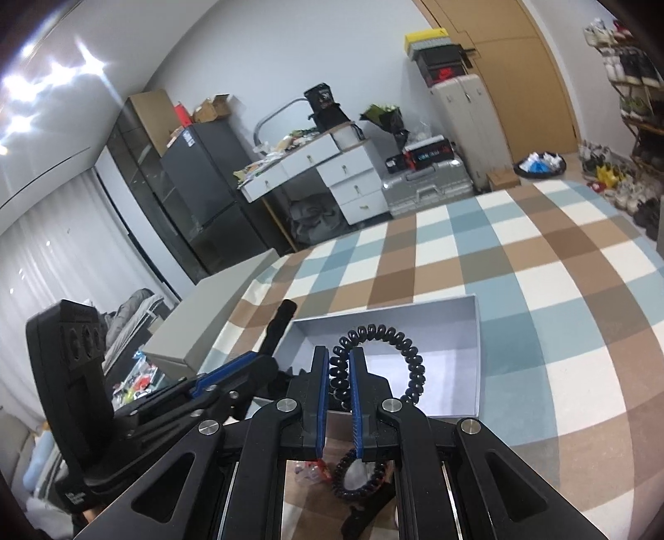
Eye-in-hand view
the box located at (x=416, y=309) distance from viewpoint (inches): 7.8
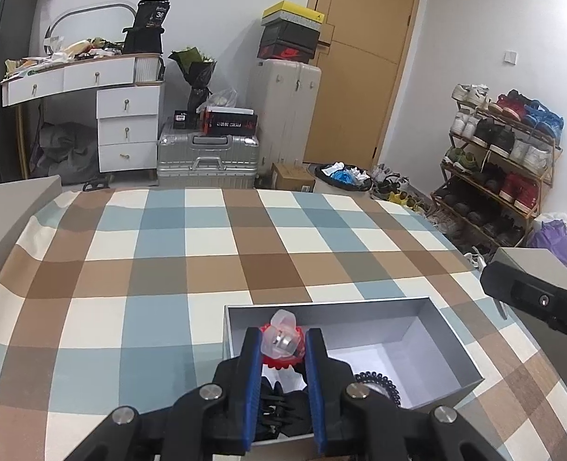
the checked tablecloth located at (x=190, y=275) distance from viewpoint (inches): 11.7
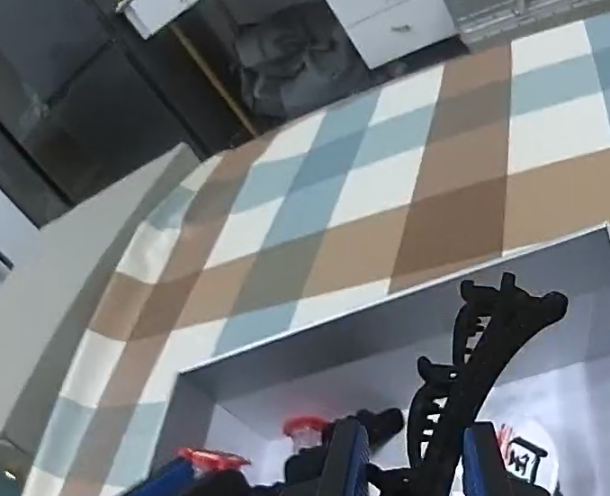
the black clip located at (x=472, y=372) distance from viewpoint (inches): 4.9
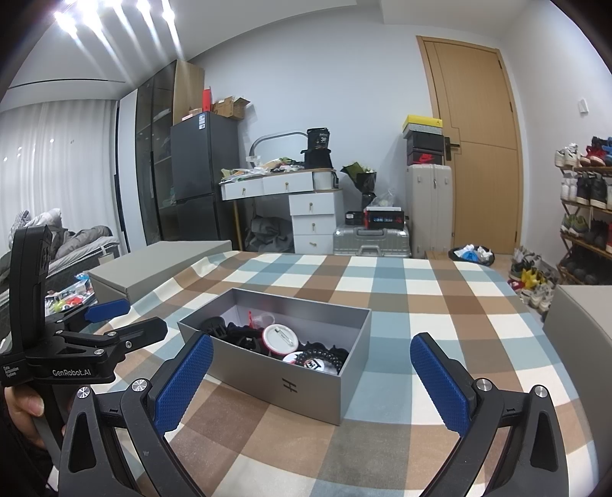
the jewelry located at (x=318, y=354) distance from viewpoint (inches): 9.3
